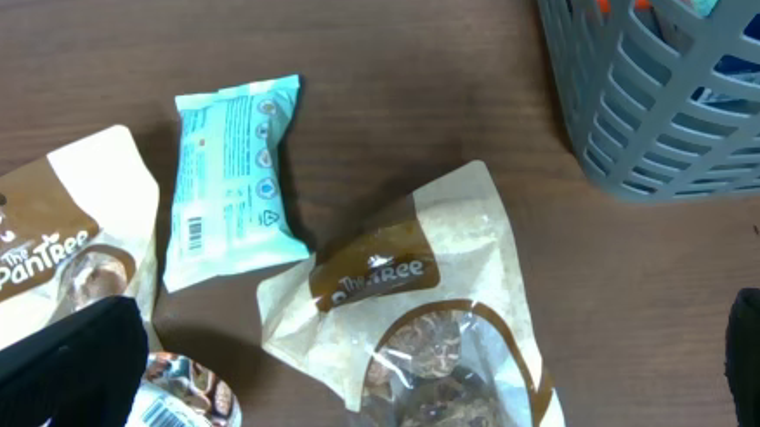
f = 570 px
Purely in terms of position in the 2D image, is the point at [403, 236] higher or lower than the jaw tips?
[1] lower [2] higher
2
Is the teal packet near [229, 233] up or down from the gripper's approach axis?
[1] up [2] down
2
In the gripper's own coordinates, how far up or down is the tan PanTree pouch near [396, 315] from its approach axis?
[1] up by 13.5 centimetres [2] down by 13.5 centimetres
2
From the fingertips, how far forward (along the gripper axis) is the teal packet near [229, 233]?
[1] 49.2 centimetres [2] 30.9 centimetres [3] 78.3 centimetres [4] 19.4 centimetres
4
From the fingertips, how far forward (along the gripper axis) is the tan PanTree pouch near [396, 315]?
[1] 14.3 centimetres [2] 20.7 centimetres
1
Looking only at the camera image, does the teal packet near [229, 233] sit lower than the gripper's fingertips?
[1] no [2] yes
1
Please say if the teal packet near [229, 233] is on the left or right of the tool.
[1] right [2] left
2
